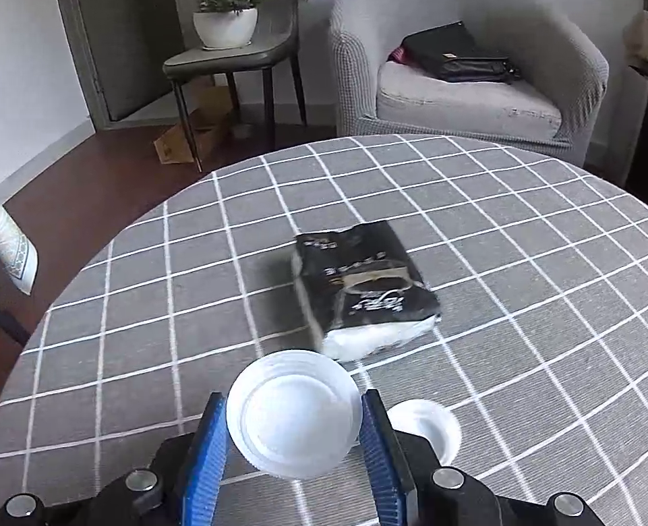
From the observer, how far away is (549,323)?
18.7 centimetres

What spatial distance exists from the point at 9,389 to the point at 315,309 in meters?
0.171

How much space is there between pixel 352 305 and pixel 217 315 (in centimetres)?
7.4

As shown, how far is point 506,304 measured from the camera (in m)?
0.199

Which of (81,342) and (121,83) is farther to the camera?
(121,83)

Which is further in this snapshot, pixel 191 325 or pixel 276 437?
pixel 191 325

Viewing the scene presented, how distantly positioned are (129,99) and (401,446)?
2.663 m

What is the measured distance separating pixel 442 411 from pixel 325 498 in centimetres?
5.5

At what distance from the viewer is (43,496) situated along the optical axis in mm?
125

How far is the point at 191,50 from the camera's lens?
4.310ft

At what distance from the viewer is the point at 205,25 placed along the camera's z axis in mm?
1194

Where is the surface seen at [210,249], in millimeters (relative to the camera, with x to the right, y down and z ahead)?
(-69, -8, 245)

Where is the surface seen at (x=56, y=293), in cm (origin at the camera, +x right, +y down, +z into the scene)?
(-76.6, 7.7, 101.3)

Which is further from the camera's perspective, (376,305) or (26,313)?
(26,313)

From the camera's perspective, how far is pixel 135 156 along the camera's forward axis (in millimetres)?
1690

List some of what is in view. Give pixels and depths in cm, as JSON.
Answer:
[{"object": "white plastic cup", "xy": [295, 422], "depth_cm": 11.9}, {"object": "black handbag", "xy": [456, 54], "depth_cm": 104.5}, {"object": "potted plant", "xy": [234, 7], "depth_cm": 109.3}, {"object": "round table", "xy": [597, 311], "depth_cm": 19.0}, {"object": "black tissue pack", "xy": [365, 286], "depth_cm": 17.9}]

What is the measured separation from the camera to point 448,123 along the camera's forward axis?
939 mm

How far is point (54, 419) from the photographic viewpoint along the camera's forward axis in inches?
6.13
